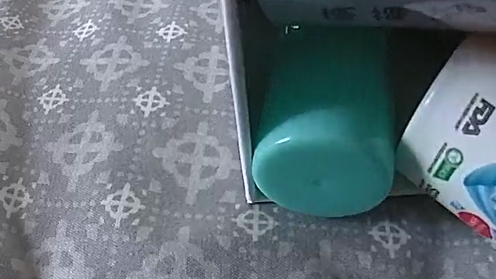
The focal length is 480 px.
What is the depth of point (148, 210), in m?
0.126
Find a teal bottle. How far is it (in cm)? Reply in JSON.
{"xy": [323, 140], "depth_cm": 9.4}
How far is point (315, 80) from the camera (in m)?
0.099
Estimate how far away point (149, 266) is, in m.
0.116
